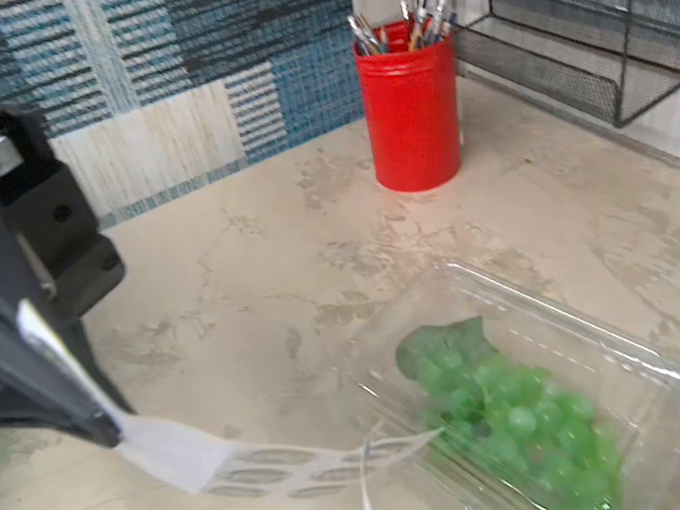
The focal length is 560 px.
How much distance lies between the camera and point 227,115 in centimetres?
78.7

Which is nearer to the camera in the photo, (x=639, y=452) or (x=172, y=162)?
(x=639, y=452)

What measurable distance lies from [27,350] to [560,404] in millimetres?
306

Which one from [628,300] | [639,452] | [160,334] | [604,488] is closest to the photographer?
[604,488]

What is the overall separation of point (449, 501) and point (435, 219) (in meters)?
0.309

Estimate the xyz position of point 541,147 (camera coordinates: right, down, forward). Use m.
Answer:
(0.253, -0.125, 0.680)

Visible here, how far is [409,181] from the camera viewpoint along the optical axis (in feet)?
2.140

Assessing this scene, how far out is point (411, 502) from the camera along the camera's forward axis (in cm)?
37.7

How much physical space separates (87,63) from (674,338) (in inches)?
26.63

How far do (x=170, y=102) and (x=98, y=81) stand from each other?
8.6cm

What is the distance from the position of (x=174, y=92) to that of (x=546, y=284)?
51.9 cm

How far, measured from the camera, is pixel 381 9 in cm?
82.4

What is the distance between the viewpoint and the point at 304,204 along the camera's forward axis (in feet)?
2.245

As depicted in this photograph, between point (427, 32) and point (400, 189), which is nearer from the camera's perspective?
point (427, 32)

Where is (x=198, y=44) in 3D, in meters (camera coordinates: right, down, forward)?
(-0.178, -0.250, 0.729)

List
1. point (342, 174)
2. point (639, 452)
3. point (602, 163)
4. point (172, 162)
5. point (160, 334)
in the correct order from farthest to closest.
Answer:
point (172, 162), point (342, 174), point (602, 163), point (160, 334), point (639, 452)

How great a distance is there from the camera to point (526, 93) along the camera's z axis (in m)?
0.806

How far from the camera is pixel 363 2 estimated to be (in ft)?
2.654

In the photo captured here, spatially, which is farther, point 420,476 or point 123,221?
point 123,221

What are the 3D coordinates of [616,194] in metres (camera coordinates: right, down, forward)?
(0.300, -0.061, 0.584)

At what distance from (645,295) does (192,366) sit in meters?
0.408

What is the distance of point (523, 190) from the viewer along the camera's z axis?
2.043 ft

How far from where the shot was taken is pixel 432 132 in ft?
2.036
